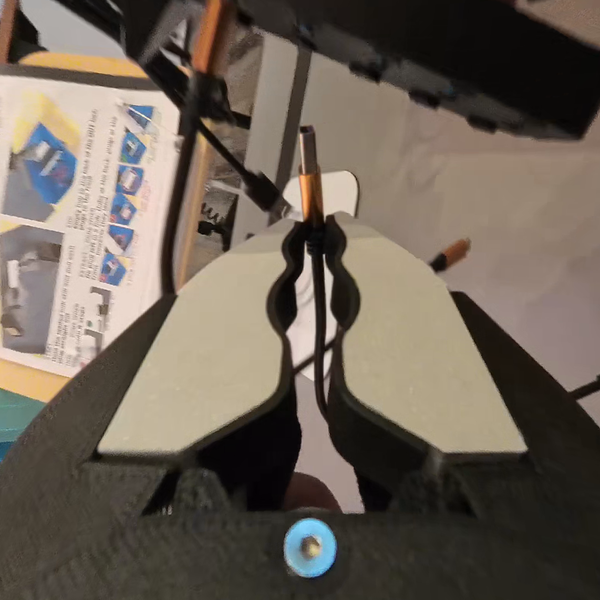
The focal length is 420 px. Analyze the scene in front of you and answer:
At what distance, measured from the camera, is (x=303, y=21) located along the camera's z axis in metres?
0.098

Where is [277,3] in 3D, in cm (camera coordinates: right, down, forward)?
(-0.5, -7.1, 9.4)

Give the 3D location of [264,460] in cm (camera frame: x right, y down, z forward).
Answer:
(-0.6, 2.7, 7.8)

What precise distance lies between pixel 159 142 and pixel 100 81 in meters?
0.094

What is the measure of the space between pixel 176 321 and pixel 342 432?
39 mm

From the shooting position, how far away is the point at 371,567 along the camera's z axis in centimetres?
5.1

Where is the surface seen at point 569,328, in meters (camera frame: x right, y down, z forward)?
(0.156, 0.015, 0.242)

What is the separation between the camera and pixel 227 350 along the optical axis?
3.22 inches

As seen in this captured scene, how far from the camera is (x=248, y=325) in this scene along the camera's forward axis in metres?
0.087

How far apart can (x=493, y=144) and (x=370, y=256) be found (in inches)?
9.57

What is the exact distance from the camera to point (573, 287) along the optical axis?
0.788 ft

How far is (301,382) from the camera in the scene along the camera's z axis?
1.616ft

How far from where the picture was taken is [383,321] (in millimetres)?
87

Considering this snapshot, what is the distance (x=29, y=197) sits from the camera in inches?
16.57

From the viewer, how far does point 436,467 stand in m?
0.064
